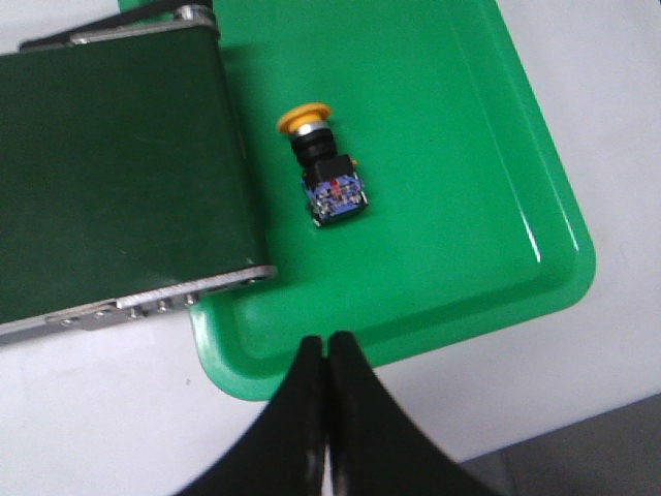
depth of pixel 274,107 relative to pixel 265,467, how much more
30.3 cm.
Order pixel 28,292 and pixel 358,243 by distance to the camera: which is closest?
Pixel 28,292.
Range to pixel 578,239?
33.5 cm.
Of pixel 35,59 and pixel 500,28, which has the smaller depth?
Pixel 35,59.
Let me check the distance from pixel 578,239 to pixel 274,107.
22.6 cm.
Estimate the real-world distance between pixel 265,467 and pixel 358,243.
28.6 cm.
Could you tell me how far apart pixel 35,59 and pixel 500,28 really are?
30.3 cm.
